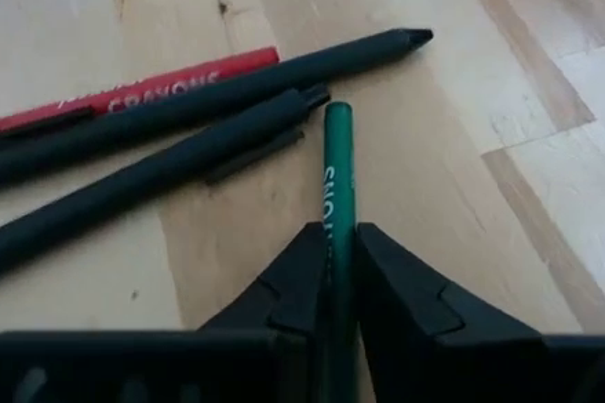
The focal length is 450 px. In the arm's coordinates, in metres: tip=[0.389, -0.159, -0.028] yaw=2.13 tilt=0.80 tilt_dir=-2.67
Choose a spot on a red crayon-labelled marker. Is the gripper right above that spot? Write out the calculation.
Red crayon-labelled marker: at (113, 93)
Spot straight below the gripper: (343, 248)
Gap right in the picture ≈ -0.052 m
Gap up in the picture ≈ 0.024 m
Picture right, in the arm's axes = (cos(yaw), sin(yaw)) = (cos(2.13), sin(2.13)) = (-0.531, 0.848)
Picture up, in the arm's axes = (-sin(yaw), cos(yaw)) = (-0.848, -0.531)
Move = gap right × picture right + gap up × picture up = -0.052 × (-0.531, 0.848) + 0.024 × (-0.848, -0.531) = (0.007, -0.057) m
New position = tip + move = (0.389, -0.159) + (0.007, -0.057) = (0.396, -0.216) m
Distance to move = √(0.007² + (-0.057)²) = 0.057 m
Lined up (within 0.02 m)? 0.057 ≥ 0.02, so no
